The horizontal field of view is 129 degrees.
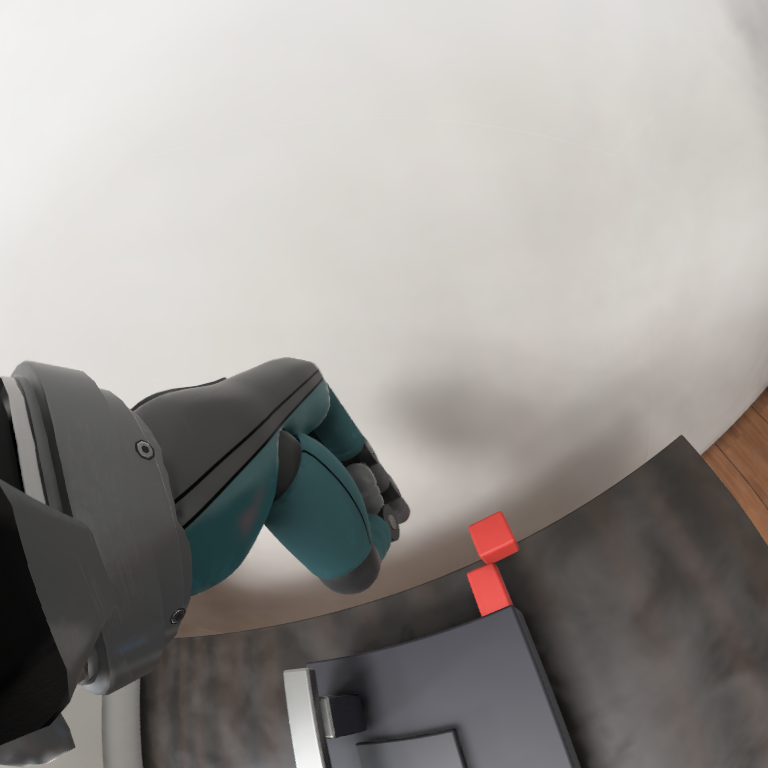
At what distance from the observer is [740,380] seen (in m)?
0.521

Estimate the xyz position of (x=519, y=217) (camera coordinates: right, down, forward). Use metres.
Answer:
(0.105, -0.129, 0.228)

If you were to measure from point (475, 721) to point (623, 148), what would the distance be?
0.425m

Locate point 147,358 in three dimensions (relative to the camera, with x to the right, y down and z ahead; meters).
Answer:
(-0.195, -0.021, 0.233)

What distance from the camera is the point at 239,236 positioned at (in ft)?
0.654

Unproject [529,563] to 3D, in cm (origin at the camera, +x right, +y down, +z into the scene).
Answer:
(10.2, 12.6, 20.1)

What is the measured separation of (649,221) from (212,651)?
628 mm

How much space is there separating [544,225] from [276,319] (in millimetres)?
226

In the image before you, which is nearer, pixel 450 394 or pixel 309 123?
pixel 309 123

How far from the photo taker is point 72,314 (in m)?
0.191

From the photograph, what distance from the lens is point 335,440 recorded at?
0.479 feet

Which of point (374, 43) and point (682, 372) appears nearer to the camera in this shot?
point (374, 43)

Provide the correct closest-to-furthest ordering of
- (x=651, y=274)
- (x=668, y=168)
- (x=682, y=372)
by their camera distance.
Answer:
(x=668, y=168) → (x=651, y=274) → (x=682, y=372)

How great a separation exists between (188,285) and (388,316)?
15.4cm

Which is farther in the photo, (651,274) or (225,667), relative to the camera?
(651,274)

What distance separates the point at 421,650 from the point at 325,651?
0.371ft

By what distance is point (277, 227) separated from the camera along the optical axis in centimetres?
20.2

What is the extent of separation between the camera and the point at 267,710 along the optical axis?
18.2 centimetres

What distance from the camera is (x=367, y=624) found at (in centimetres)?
21.9

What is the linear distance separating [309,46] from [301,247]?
14.2cm

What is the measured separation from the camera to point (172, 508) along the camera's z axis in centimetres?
4.9

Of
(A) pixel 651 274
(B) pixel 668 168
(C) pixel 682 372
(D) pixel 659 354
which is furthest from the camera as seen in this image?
(C) pixel 682 372

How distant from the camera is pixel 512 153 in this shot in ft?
0.643
